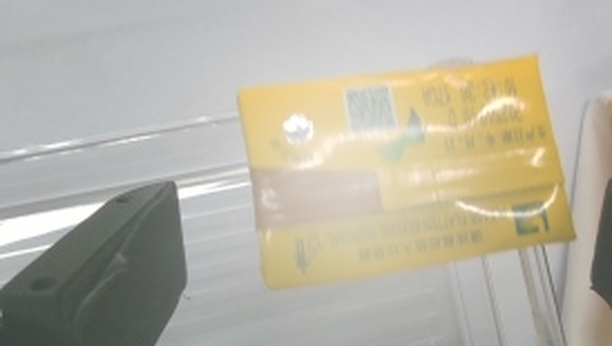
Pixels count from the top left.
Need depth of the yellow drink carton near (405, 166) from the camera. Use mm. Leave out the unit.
110
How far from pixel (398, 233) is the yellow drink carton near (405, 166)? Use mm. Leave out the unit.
15
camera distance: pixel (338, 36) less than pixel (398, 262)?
nope
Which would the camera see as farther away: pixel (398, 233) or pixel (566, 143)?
pixel (566, 143)
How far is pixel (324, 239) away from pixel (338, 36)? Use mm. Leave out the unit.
130
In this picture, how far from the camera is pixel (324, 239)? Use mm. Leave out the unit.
109
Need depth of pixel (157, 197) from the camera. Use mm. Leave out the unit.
88
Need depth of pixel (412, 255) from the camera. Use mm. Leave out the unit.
109
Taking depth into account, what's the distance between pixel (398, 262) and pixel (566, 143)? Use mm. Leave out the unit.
154
